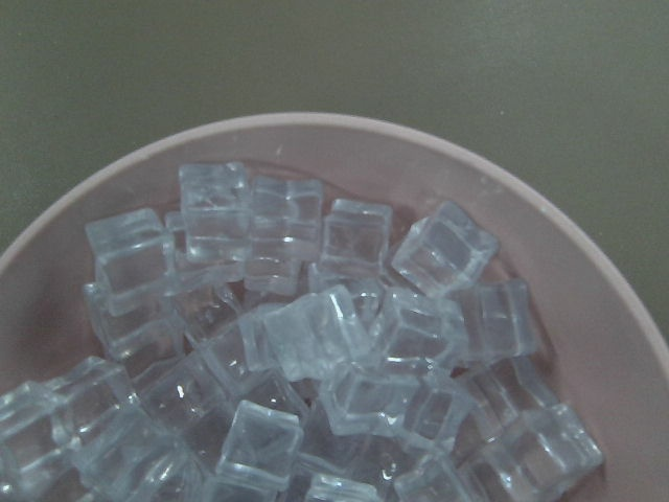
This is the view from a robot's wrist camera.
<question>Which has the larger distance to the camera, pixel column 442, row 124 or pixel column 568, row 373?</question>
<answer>pixel column 442, row 124</answer>
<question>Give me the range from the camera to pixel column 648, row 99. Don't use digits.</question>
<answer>two hundred twenty-five millimetres</answer>
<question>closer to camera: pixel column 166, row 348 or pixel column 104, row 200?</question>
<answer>pixel column 104, row 200</answer>
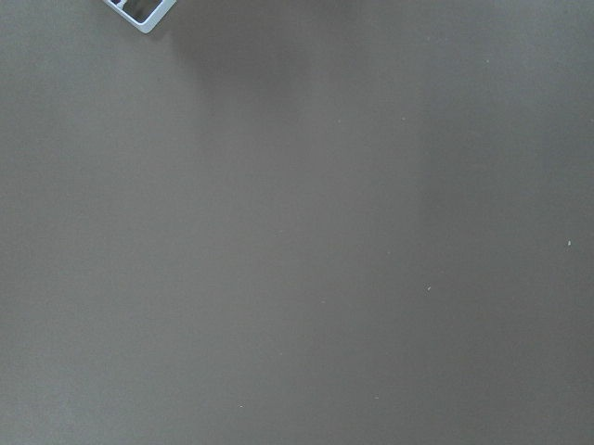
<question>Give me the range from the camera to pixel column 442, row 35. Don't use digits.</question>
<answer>three hundred seventy-three millimetres</answer>
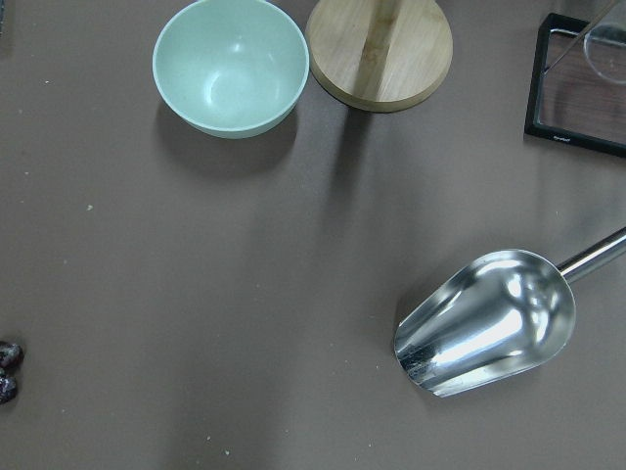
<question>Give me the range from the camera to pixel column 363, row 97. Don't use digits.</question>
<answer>four hundred thirty-seven millimetres</answer>
